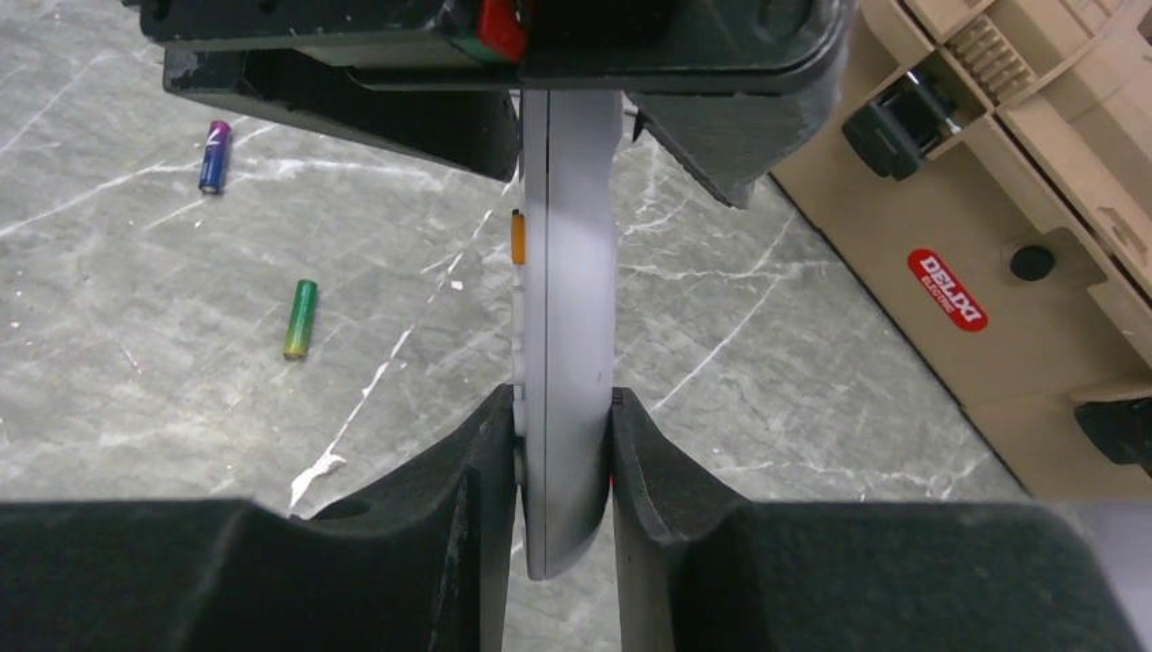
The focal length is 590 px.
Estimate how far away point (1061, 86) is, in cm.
33.9
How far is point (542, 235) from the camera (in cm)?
10.7
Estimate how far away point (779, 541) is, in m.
0.032
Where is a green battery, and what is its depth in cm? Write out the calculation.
Pixel: (298, 336)
Edges: (293, 361), (309, 280)
Span in pixels = sqrt((309 - 293)**2 + (361 - 280)**2) = 83 px
True span ~ 4.5 cm
Distance = focal length * true span / span in pixels = 590 * 4.5 / 83 = 32.0 cm
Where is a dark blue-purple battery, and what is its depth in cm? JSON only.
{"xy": [213, 166], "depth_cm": 32.2}
